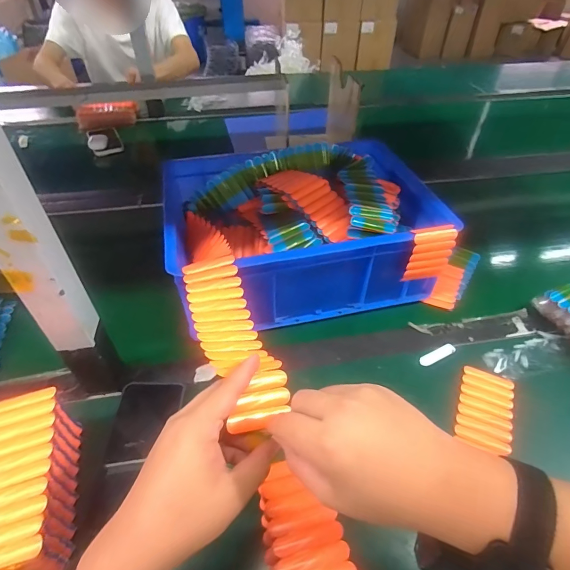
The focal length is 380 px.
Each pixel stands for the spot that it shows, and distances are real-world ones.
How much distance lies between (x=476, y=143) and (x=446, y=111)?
260 millimetres

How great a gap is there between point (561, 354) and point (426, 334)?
0.609ft

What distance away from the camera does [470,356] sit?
53.9cm

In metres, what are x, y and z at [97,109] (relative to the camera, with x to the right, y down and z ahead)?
(-0.536, -0.501, 1.077)

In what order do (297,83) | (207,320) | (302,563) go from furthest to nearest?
1. (297,83)
2. (207,320)
3. (302,563)

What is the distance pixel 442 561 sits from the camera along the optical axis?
0.831 ft

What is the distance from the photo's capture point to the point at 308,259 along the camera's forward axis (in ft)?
1.652

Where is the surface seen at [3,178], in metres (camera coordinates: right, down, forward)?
(-0.215, -0.081, 0.287)

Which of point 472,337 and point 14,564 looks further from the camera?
point 472,337

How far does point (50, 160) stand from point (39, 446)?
909 millimetres

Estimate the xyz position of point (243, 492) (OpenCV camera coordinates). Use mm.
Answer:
(-29, 146, 265)

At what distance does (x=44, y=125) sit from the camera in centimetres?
111.7

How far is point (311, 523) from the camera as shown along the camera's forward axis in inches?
13.65

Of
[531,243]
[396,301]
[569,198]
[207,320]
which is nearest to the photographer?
[207,320]

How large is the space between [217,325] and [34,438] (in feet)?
0.664

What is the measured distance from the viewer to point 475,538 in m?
0.219

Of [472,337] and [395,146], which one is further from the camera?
[395,146]

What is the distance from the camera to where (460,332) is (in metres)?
0.570

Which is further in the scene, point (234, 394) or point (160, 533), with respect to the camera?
point (234, 394)

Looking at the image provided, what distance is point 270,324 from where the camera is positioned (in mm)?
566

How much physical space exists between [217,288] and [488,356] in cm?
39.6

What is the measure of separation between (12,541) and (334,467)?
0.278 m

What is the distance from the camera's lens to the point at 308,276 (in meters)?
0.527
